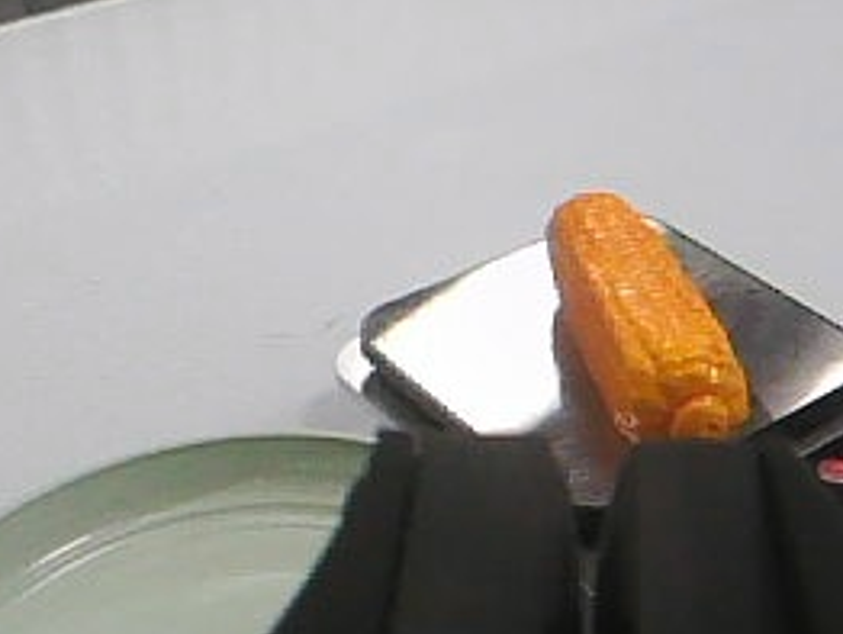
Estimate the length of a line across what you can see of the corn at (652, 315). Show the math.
Real size ≈ 4.4 cm
Opposite edges: (579, 352), (700, 291)
Size in the image = √((700 − 579)² + (352 − 291)²) = 136 px
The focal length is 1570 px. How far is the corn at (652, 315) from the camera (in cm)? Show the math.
Distance from the camera = focal length × real size ÷ size in the image = 1570 × 4.4 ÷ 136 = 50.8 cm
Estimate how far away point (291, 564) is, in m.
0.49
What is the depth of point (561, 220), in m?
0.55
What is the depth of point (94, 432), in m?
0.57
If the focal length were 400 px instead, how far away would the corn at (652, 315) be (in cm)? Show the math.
Distance from the camera = focal length × real size ÷ size in the image = 400 × 4.4 ÷ 136 = 12.9 cm
